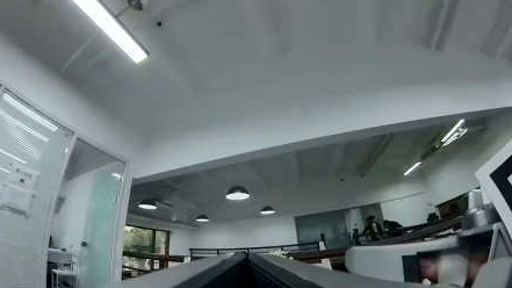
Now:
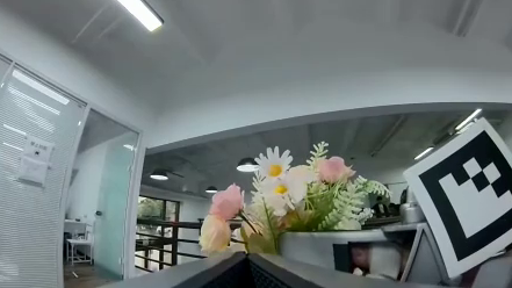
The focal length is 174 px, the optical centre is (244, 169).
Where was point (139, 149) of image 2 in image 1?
[126, 179]
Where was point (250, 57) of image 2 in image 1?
[235, 87]
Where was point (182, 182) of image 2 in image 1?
[172, 211]
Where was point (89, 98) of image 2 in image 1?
[77, 127]
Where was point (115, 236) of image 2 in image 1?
[101, 268]
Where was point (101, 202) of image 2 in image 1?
[87, 232]
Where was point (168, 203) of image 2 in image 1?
[158, 233]
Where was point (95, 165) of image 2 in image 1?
[82, 194]
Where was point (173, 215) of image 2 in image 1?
[163, 245]
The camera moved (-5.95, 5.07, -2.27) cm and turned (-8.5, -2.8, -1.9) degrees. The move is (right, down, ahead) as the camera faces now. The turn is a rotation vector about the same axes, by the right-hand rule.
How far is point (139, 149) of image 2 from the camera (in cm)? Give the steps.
Match in image 1: (126, 179)
Lens distortion: too large to triangulate
Depth: about 260.8 cm
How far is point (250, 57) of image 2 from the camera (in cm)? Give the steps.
Match in image 1: (235, 87)
Lens distortion: too large to triangulate
Depth: about 245.9 cm
